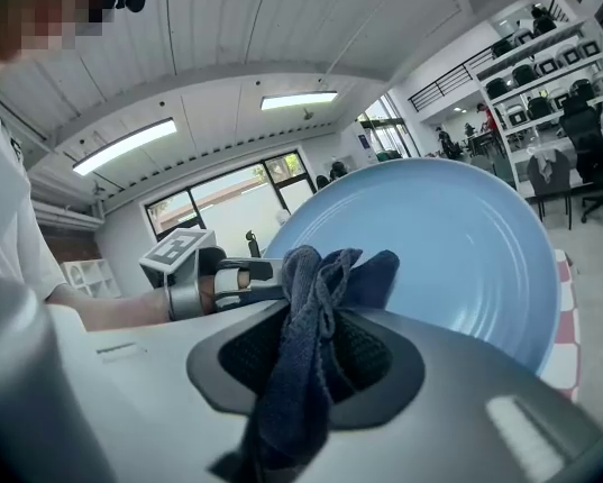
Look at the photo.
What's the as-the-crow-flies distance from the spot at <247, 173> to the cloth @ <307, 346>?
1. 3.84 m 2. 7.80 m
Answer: 1
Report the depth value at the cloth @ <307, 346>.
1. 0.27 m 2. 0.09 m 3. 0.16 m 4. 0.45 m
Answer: 2
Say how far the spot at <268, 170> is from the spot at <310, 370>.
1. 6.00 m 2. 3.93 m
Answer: 2
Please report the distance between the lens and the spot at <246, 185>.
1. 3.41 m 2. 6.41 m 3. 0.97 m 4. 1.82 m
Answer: 1
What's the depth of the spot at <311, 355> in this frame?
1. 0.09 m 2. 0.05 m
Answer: 1
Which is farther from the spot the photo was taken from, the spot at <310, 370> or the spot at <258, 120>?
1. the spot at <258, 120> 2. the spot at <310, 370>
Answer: 1
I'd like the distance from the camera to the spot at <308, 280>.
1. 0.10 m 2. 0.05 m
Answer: 1
